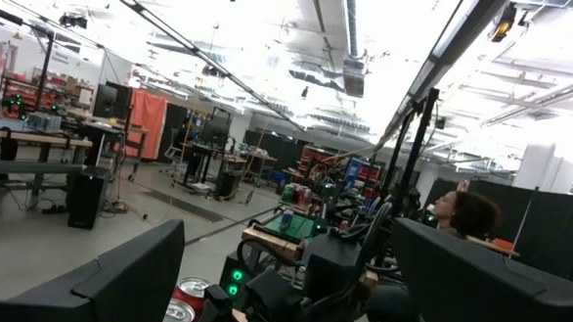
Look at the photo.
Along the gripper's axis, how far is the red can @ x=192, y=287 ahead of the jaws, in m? 0.243 m ahead.
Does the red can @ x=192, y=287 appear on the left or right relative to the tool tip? Should be left.
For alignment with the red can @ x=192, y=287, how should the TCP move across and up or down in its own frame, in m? Move 0.102 m left and 0.219 m down.
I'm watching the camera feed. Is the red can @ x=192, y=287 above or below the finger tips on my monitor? In the camera image, the red can @ x=192, y=287 is below the finger tips.
